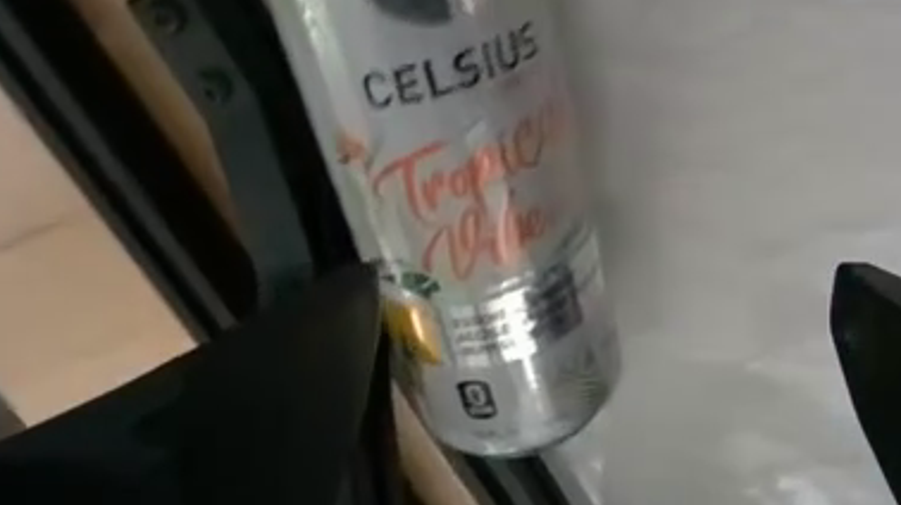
Query: If this photo were printed on thin paper and held up to a light, would the silver can at <451, 132> look to the left or right of the black frame rail at <220, 129> when seen from the front?
Result: Right
Query: If horizontal pixel positions are counted from the image's right edge, is the black frame rail at <220, 129>'s value larger or smaller than the gripper's?
Result: Larger
